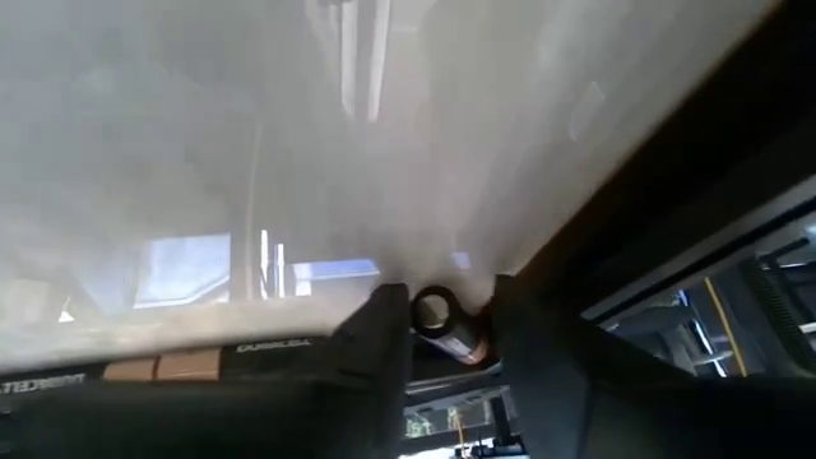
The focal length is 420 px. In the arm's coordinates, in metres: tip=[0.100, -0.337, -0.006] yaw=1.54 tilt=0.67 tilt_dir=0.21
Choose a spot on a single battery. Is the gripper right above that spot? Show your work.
Single battery: at (445, 323)
Spot straight below the gripper: (444, 290)
Offset right in the picture ≈ -0.001 m
Offset up in the picture ≈ -0.006 m
Picture right, in the arm's axes = (cos(yaw), sin(yaw)) = (cos(1.54), sin(1.54)) = (0.031, 1.000)
Picture up, in the arm's axes = (-sin(yaw), cos(yaw)) = (-1.000, 0.031)
Move = offset right × picture right + offset up × picture up = -0.001 × (0.031, 1.000) + (-0.006) × (-1.000, 0.031) = (0.006, -0.001) m
Target = tip + move = (0.100, -0.337) + (0.006, -0.001) = (0.106, -0.338) m
Distance to move = √(0.006² + (-0.001)²) = 0.006 m
Lined up (within 0.02 m)? 0.006 < 0.02, so yes
